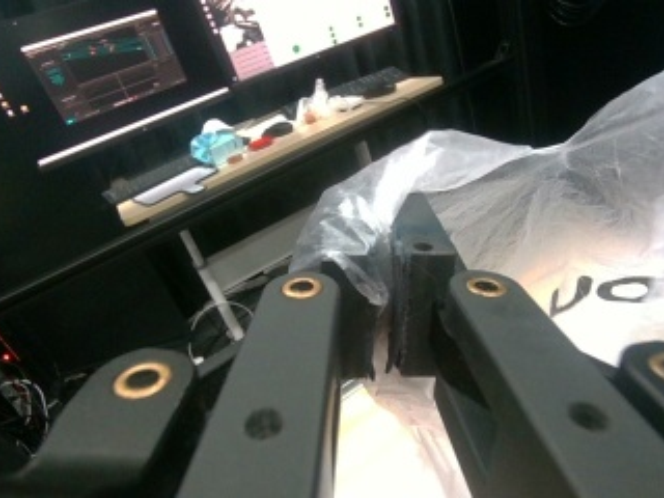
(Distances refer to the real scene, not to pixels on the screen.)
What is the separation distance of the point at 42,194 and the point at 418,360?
1798 mm

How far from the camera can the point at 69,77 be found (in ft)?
4.20

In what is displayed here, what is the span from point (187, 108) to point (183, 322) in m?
0.78

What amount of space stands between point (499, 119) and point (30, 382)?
1.80 m

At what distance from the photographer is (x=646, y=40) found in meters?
0.99

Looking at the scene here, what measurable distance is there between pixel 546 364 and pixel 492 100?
146.1 centimetres

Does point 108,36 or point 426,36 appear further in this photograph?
point 426,36

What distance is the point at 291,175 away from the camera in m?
1.07

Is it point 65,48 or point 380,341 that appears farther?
point 65,48

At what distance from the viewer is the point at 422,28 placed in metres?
1.47

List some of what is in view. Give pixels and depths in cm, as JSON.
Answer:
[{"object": "desk", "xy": [268, 146], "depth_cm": 125.2}]

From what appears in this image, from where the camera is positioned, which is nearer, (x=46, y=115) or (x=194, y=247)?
(x=46, y=115)

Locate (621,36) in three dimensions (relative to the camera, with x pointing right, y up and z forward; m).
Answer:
(0.684, 0.503, 1.036)

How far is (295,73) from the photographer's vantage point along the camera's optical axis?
182.7 centimetres

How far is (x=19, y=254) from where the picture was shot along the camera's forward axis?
1627mm

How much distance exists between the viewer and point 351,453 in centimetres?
42.0

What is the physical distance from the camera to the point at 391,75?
1.51 metres

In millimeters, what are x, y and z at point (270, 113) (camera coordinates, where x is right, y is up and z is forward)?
(-232, 519, 1729)
